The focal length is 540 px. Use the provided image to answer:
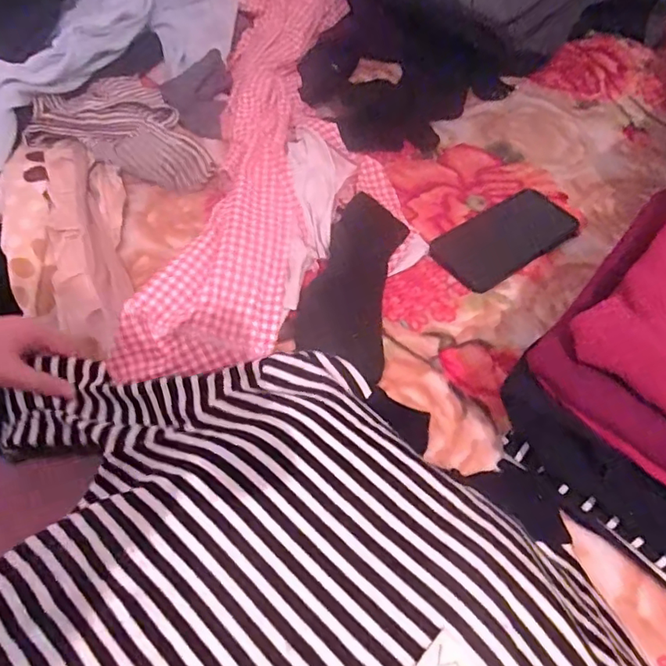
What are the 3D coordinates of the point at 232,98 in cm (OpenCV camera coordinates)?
(-13.1, -30.6, 70.7)

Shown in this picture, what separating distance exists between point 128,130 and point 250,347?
311mm

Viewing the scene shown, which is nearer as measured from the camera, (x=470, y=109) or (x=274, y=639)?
(x=274, y=639)

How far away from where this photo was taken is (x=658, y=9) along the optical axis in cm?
81.5

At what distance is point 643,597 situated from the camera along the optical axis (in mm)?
388

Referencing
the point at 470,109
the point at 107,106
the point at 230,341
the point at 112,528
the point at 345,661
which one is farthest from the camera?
the point at 470,109

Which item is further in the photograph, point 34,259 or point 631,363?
point 34,259

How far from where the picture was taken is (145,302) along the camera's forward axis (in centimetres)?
46.4

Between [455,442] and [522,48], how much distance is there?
0.556 m

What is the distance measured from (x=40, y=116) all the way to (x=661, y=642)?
29.50 inches

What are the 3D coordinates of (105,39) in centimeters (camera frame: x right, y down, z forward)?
(-27.1, -34.9, 64.3)

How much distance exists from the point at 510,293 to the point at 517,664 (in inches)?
13.29

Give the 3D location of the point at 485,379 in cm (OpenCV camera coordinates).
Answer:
(13.6, 4.2, 48.5)

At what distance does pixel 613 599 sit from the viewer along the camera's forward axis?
39.2cm

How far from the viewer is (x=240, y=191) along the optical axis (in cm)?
54.2

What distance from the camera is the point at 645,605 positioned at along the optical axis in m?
0.387

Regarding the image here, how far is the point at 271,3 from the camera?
80.4 cm

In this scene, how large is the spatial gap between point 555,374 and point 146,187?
0.485 metres

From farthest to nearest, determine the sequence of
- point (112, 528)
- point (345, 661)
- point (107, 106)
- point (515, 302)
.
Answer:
1. point (107, 106)
2. point (515, 302)
3. point (112, 528)
4. point (345, 661)

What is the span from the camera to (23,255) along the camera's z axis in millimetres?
575

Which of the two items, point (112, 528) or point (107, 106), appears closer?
point (112, 528)

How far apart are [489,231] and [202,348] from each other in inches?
13.06

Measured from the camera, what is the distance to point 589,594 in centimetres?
37.2
